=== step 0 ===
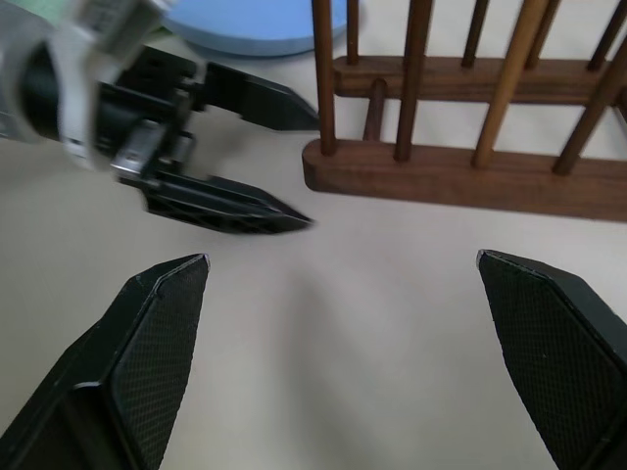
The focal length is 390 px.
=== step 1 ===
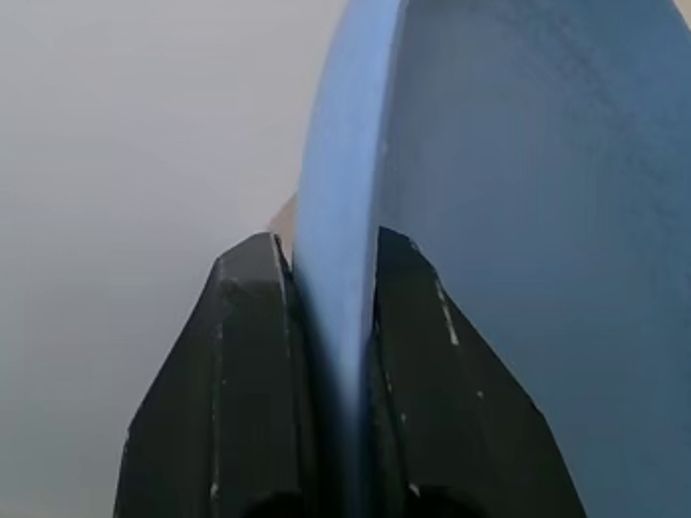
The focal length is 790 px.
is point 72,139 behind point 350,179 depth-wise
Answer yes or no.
Yes.
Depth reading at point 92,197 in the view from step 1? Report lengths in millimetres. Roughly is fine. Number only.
831
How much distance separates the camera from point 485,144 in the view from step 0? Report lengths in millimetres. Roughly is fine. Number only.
180
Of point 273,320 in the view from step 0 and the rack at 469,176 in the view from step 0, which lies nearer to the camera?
point 273,320 in the view from step 0
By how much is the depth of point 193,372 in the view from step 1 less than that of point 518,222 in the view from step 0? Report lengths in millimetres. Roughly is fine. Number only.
111
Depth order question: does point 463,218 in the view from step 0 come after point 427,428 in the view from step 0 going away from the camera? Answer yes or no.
Yes.
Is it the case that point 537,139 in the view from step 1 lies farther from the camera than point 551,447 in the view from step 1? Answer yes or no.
Yes.
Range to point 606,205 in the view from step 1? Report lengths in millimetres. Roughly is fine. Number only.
195
